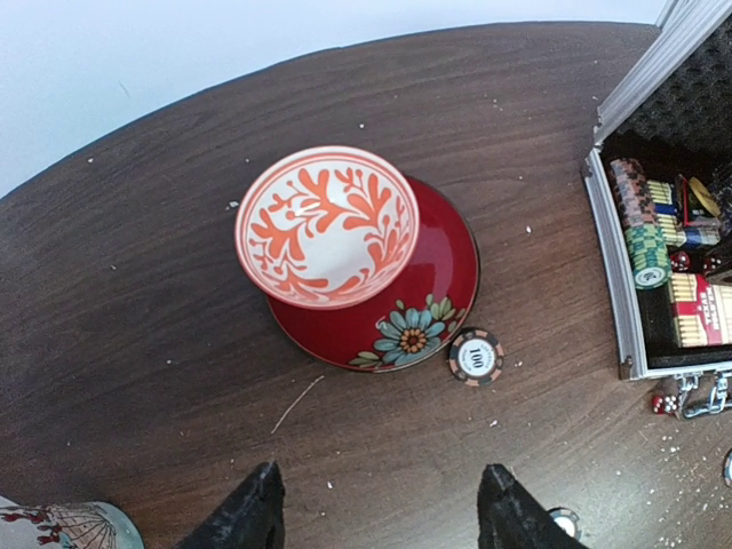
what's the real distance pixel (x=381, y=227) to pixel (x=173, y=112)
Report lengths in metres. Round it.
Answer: 0.29m
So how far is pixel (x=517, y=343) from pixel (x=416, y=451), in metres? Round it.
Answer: 0.11m
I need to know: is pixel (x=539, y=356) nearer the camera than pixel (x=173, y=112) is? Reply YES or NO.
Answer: YES
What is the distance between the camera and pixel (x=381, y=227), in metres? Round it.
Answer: 0.27m
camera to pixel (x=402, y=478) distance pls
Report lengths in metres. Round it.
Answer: 0.24m
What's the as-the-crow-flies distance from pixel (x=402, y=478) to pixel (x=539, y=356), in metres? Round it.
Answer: 0.13m
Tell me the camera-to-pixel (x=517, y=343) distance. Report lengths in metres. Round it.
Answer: 0.27m
